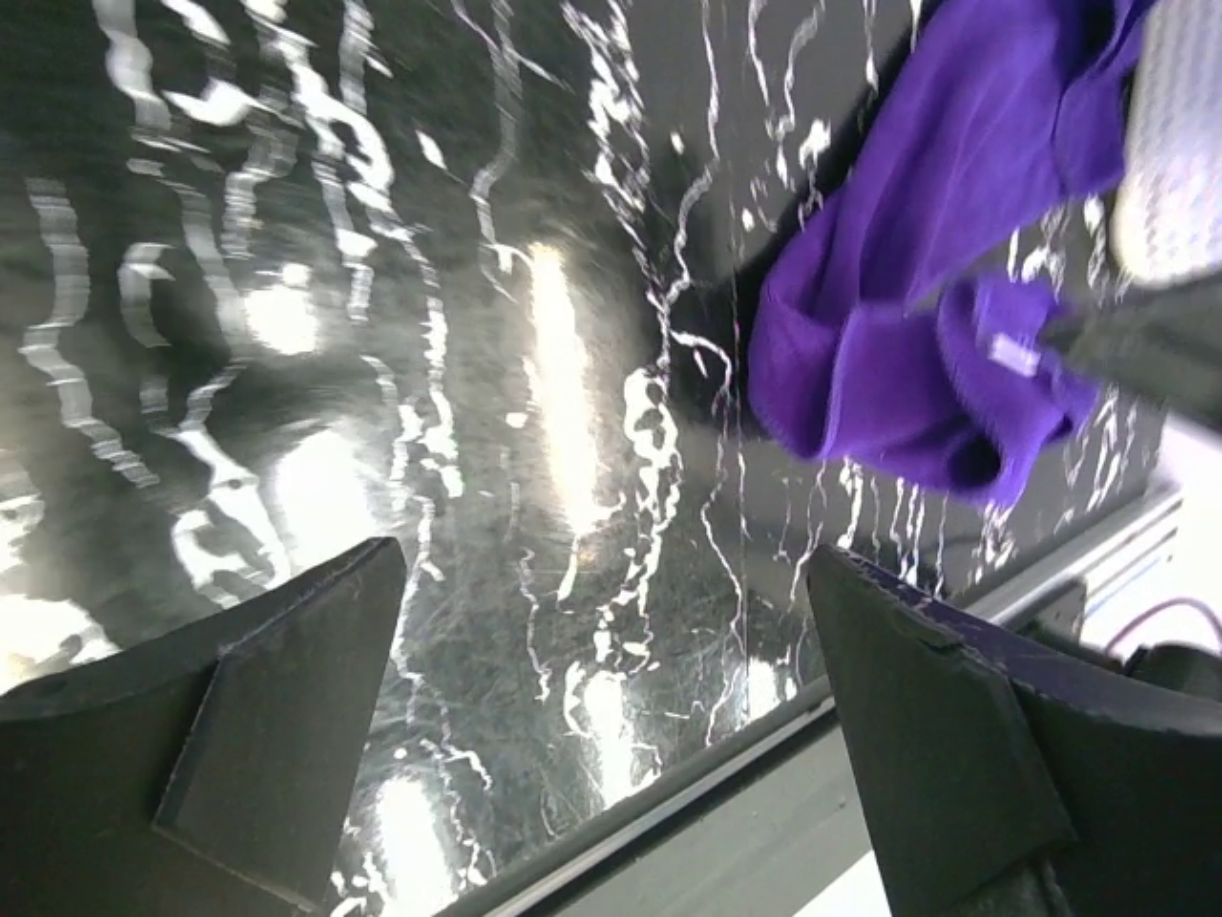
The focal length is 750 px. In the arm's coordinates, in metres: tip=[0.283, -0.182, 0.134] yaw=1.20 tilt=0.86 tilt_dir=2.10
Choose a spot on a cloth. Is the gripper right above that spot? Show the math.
Cloth: at (999, 125)
Where the gripper would land: (383, 449)
Offset right in the image ≈ 0.340 m
Offset up in the image ≈ 0.143 m
Image right, in the arm's axes = (cos(yaw), sin(yaw)) = (cos(1.20), sin(1.20)) = (0.362, 0.932)
Image up, in the arm's axes = (-sin(yaw), cos(yaw)) = (-0.932, 0.362)
Move = offset right × image right + offset up × image up = 0.340 × (0.362, 0.932) + 0.143 × (-0.932, 0.362) = (-0.010, 0.369) m
Goal = tip + move = (0.283, -0.182) + (-0.010, 0.369) = (0.273, 0.187) m
Length of the move = √((-0.010)² + 0.369²) = 0.369 m
Lined up (within 0.02 m)? 0.369 ≥ 0.02, so no
